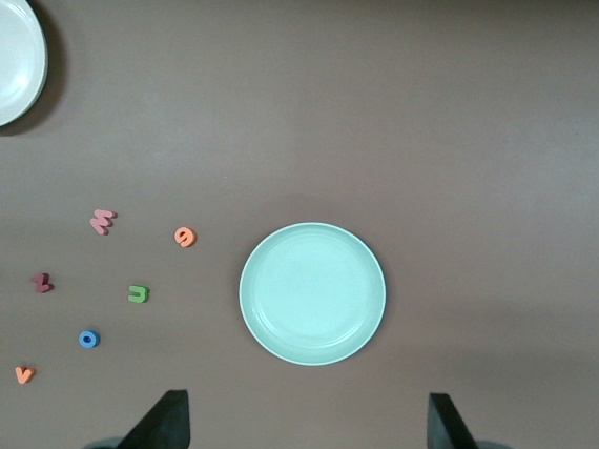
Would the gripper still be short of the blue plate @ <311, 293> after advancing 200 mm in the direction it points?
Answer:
yes
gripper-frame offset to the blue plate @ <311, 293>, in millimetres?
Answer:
The fingertips will meet the blue plate @ <311, 293> after a gripper-frame move of 24 mm to the left, 43 mm down and 403 mm forward.
